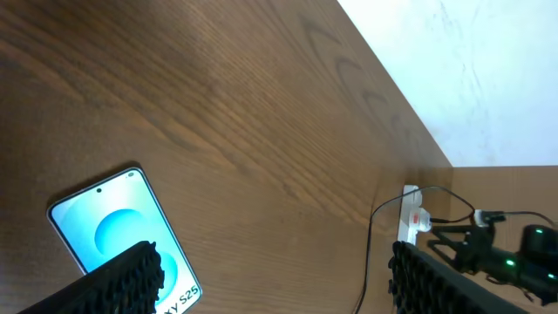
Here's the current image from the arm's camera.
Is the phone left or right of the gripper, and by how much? 0.135m to the left
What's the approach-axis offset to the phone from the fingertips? About 0.108m
